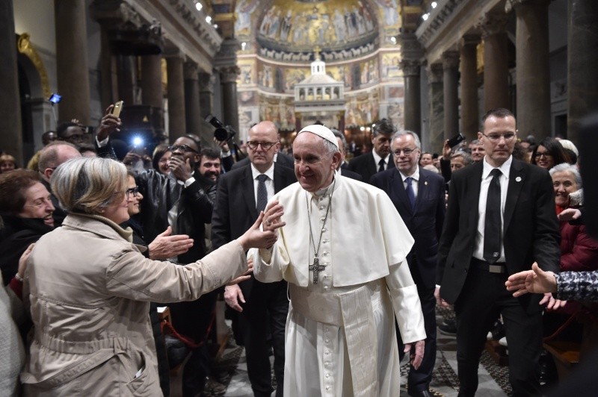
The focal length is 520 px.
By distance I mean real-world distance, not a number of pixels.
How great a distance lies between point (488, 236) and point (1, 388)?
2.94m

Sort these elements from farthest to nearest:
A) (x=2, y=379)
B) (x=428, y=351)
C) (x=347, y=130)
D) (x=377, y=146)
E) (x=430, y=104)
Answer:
(x=347, y=130) > (x=430, y=104) > (x=377, y=146) > (x=428, y=351) > (x=2, y=379)

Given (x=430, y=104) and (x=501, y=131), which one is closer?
(x=501, y=131)

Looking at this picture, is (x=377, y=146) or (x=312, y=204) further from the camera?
(x=377, y=146)

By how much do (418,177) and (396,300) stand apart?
2.00 meters

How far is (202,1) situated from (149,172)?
20.2 metres

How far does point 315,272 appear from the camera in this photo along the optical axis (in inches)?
116

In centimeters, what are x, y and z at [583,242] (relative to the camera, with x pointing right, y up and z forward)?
(199, -31, 368)

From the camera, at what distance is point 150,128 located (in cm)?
1151

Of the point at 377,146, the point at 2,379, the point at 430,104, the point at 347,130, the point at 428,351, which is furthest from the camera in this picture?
the point at 347,130

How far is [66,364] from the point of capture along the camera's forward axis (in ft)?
7.43

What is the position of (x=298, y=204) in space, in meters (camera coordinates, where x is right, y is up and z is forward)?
(0.00, -0.03, 3.13)

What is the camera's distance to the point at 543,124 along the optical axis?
35.1ft

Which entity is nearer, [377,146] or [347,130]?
[377,146]

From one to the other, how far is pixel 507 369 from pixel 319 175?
11.1ft

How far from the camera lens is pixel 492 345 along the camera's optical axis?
5348mm

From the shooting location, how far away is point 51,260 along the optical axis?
2291 mm

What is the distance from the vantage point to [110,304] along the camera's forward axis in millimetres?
2324

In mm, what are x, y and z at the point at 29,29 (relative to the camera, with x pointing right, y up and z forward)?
(-6214, 3904, 12102)

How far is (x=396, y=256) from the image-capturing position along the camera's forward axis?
9.75 ft

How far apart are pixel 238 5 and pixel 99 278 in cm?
3598

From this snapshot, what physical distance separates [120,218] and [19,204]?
1046 mm

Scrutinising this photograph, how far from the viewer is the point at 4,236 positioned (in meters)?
3.07
